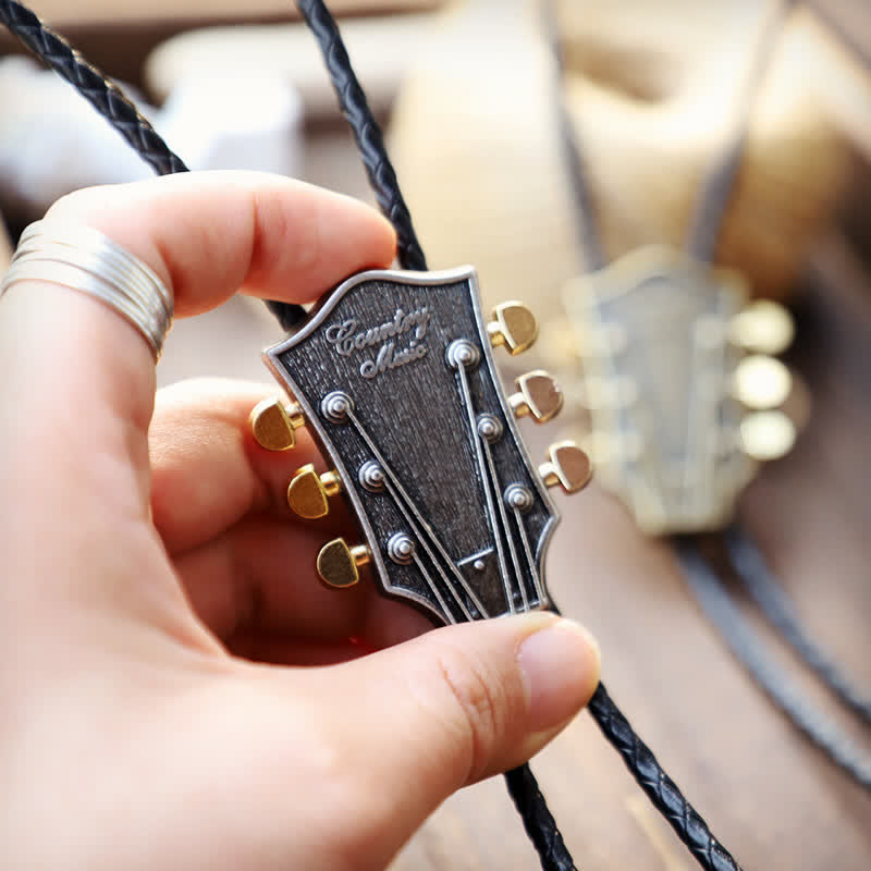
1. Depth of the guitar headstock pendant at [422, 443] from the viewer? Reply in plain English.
Around 18.6 cm.
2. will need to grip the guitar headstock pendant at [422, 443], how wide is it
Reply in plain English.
I'd estimate 4.8 cm.
